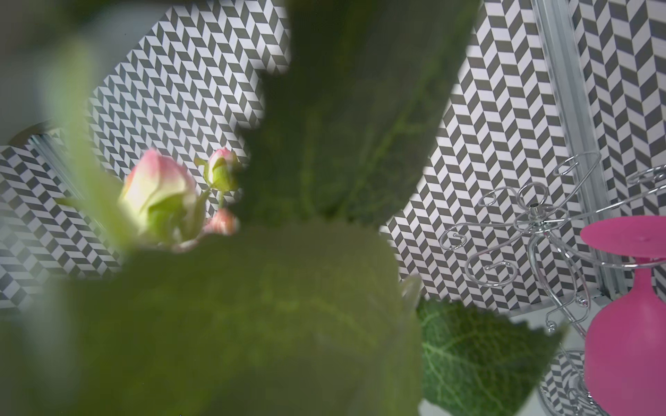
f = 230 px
The camera is separated from the point at column 478, row 231 by 50.4 centimeters.
The point at column 533, row 289 has a depth from the camera of 51.9 centimeters.
The point at column 478, row 231 and the point at column 579, row 199 sit about 18.4 centimeters from each other.
